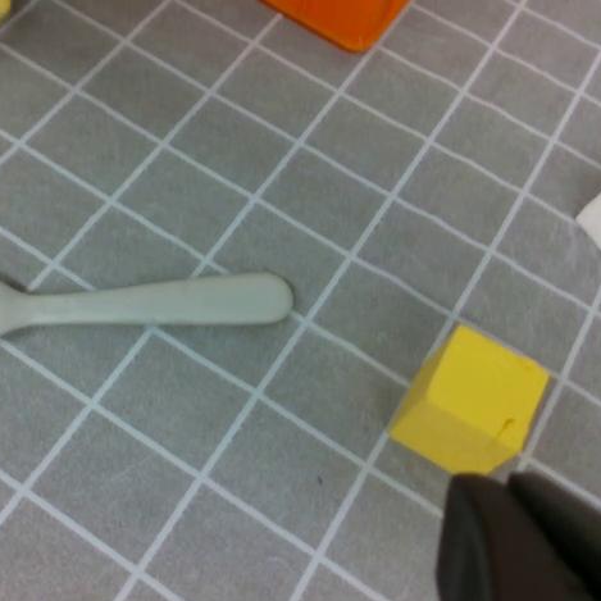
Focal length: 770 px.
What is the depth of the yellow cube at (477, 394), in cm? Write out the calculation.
Physical size ≈ 4.9 cm
Edges: (440, 467), (502, 346)
Size in pixels = √((502 − 440)² + (467 − 346)²) = 136 px
Distance from the camera = focal length × physical size / size in pixels = 770 × 4.9 / 136 = 27.7 cm
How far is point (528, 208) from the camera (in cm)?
34.6
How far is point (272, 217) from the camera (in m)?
0.327
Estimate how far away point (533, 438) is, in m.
0.296
